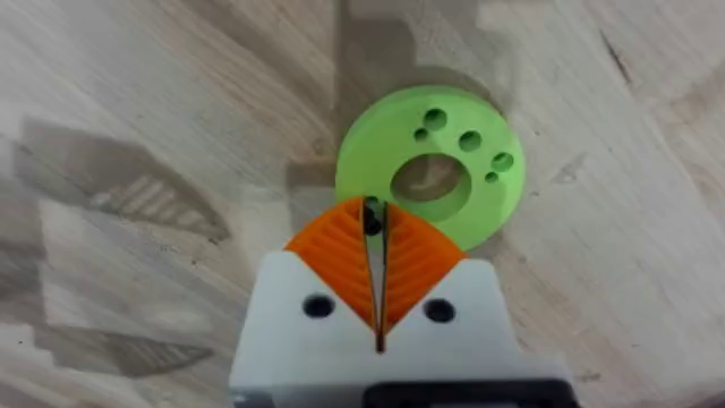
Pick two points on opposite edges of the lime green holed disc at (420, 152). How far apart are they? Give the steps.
True size ~ 8.9 cm
Endpoints: (353, 126), (520, 192)
Size in the image = sqrt((520 - 353)**2 + (192 - 126)**2) = 180 px
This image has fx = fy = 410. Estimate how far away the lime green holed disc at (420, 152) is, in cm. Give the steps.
Distance from the camera = focal length * true size / size in the image = 410 * 8.9 / 180 = 20.3 cm
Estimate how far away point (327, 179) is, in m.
0.211
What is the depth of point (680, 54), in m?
0.182
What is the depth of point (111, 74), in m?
0.181
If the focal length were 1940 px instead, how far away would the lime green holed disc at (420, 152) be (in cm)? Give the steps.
Distance from the camera = focal length * true size / size in the image = 1940 * 8.9 / 180 = 95.9 cm
